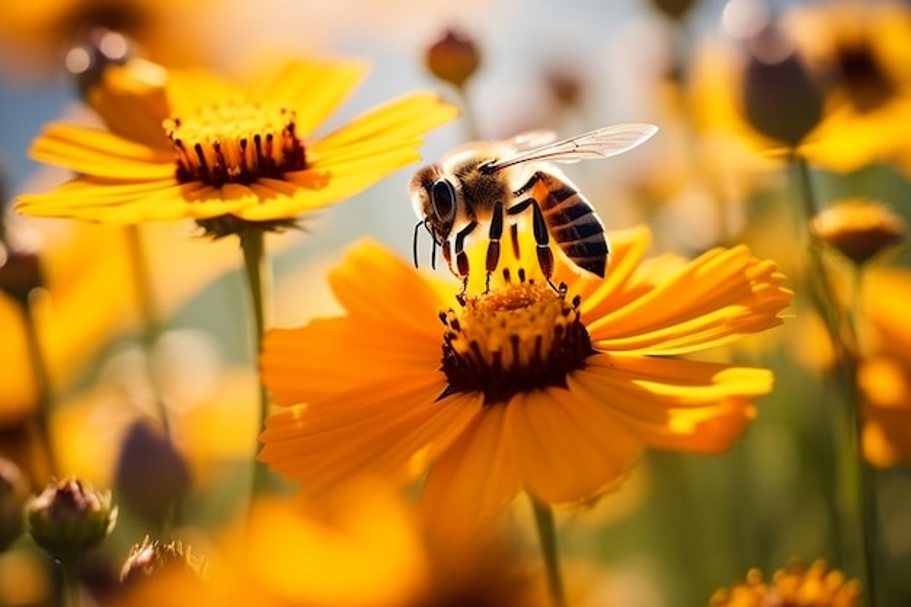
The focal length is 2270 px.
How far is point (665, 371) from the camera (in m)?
0.138
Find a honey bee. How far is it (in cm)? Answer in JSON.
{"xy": [514, 194], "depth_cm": 16.6}
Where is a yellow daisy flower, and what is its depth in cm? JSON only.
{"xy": [514, 374], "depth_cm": 14.2}
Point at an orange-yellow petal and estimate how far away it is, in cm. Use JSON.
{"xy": [364, 433], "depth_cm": 13.4}
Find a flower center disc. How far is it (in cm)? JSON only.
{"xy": [512, 342], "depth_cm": 14.3}
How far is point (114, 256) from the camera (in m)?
0.207
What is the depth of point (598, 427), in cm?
12.9
